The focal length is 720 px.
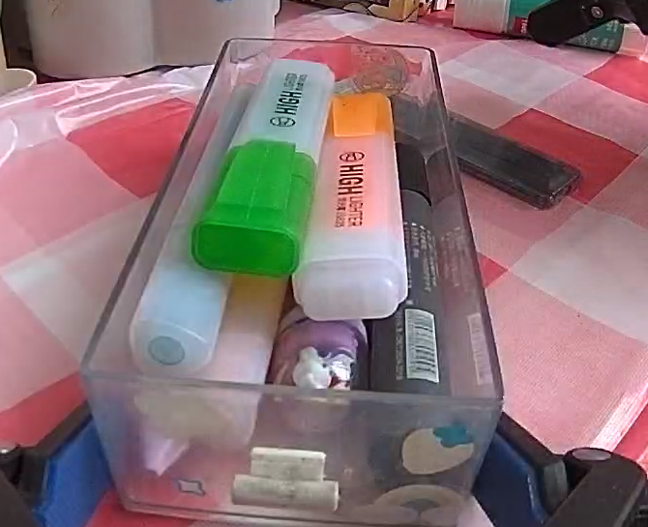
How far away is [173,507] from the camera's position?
13.9 centimetres

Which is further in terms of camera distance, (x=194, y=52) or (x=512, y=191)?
(x=194, y=52)

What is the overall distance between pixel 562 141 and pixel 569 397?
14.4cm

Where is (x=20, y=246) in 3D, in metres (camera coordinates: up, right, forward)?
(0.005, -0.097, 0.215)

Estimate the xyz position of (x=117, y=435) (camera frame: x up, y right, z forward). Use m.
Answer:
(-0.032, -0.038, 0.127)

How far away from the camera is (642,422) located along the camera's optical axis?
16.7cm

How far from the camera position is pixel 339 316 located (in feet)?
0.49

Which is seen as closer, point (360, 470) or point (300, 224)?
point (360, 470)

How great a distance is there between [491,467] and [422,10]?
32.7 cm

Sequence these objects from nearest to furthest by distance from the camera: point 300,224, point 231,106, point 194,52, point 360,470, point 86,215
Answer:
point 360,470
point 300,224
point 231,106
point 86,215
point 194,52

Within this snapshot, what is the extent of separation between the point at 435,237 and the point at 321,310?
0.04 metres

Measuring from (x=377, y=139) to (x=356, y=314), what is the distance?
6.6 centimetres

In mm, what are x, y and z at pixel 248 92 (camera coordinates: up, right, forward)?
(52, -23, 213)

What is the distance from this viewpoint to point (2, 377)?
6.69 inches

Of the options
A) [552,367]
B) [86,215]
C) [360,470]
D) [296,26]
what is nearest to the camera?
[360,470]

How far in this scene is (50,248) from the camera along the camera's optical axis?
0.21 meters

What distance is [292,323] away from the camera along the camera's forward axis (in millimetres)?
150

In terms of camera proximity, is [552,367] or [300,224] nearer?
[300,224]

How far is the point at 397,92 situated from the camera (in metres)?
0.23

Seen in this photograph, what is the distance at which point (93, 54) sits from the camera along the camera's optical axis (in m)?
0.30

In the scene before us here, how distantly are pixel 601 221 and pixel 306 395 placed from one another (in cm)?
15.8

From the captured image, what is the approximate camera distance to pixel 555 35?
0.969 feet

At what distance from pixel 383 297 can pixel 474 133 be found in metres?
0.15
